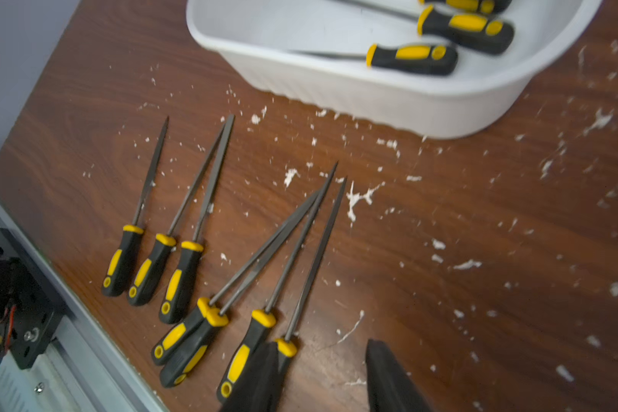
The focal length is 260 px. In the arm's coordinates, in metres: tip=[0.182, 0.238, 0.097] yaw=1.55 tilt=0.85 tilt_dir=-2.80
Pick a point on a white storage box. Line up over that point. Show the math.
White storage box: at (249, 20)
Going straight down, the gripper lands at: (357, 335)
Error right in the image: about -0.083 m
Error up in the image: about 0.256 m
Image right, in the arm's axes = (cos(yaw), sin(yaw)) = (cos(1.55), sin(1.55)) = (0.021, 1.000)
Image up, in the arm's axes = (-sin(yaw), cos(yaw)) = (-1.000, 0.021)
Move = error right * image right + error up * image up = -0.083 * (0.021, 1.000) + 0.256 * (-1.000, 0.021) = (-0.258, -0.078) m
New position = tip + move = (0.182, 0.238) + (-0.258, -0.078) = (-0.076, 0.160) m
Length of the move = sqrt((-0.258)^2 + (-0.078)^2) = 0.270 m
Lined up before the move (within 0.02 m)? 0.270 >= 0.02, so no
